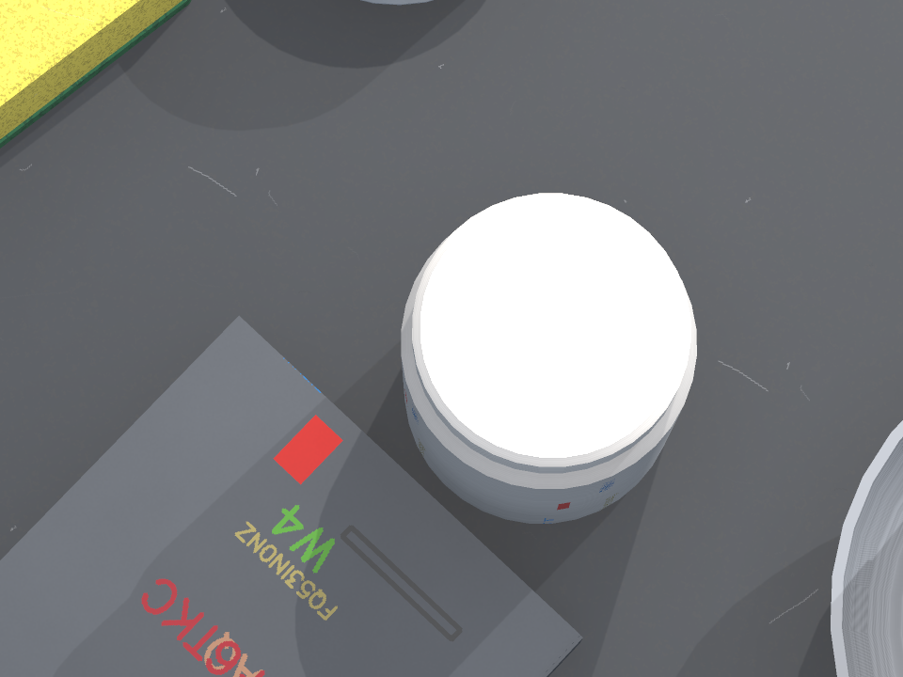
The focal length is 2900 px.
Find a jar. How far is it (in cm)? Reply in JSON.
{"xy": [546, 357], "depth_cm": 71.3}
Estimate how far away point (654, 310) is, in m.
0.715
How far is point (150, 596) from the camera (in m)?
0.779
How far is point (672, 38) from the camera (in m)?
0.827
